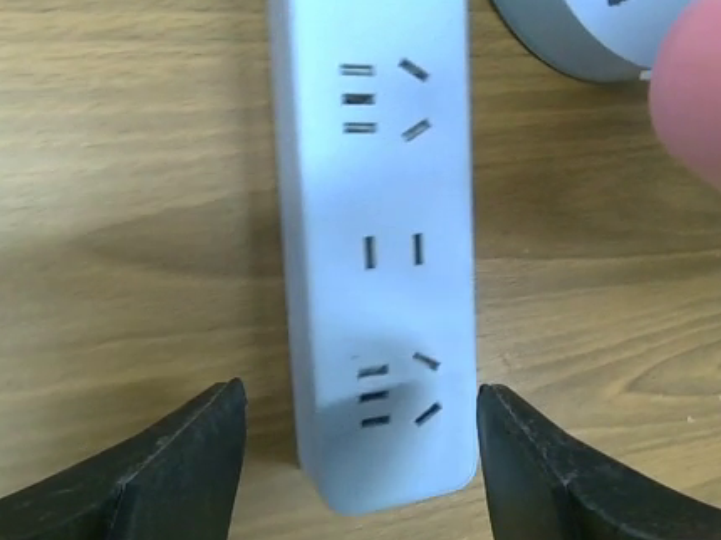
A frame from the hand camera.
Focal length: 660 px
Give the depth of the spot at column 393, row 124 relative to the camera.
approximately 0.157 metres
What distance is the spot at column 420, row 274 from the camera at?
approximately 0.161 metres
please estimate depth for the spot at column 451, row 39
approximately 0.160 metres
What's the range from the camera to the spot at column 379, row 163?
approximately 0.156 metres
Work out how far the spot at column 478, row 183 is from the camera's viewpoint.
approximately 0.195 metres
